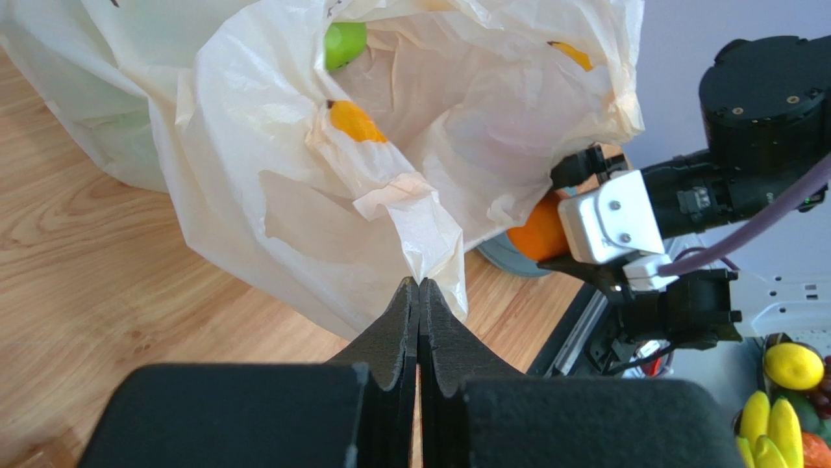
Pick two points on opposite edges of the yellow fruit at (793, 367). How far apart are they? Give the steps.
Physical size ~ 7.9 cm
Endpoints: (793, 343), (793, 389)
Apparent size = 389 - 343 = 46 px
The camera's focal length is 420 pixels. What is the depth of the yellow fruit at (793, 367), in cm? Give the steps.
Depth = focal length * physical size / apparent size = 420 * 7.9 / 46 = 72.1 cm
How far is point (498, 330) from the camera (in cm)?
46.9
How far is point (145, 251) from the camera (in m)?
0.304
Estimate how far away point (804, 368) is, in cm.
71.3
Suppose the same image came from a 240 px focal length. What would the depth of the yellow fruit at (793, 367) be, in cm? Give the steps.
Depth = focal length * physical size / apparent size = 240 * 7.9 / 46 = 41.2 cm
